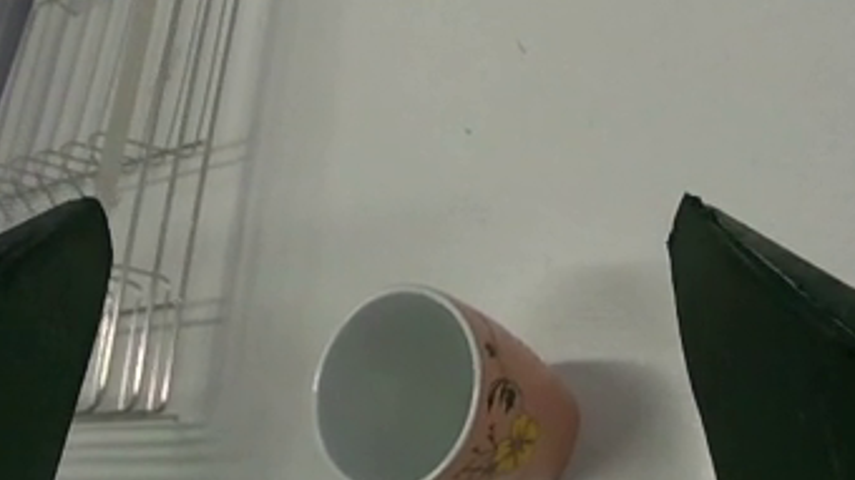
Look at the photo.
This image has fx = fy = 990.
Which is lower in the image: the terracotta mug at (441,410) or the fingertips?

the terracotta mug at (441,410)

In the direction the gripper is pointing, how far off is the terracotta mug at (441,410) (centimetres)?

around 9.8 centimeters

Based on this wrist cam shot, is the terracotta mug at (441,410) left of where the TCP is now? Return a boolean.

false

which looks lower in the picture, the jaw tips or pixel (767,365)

pixel (767,365)

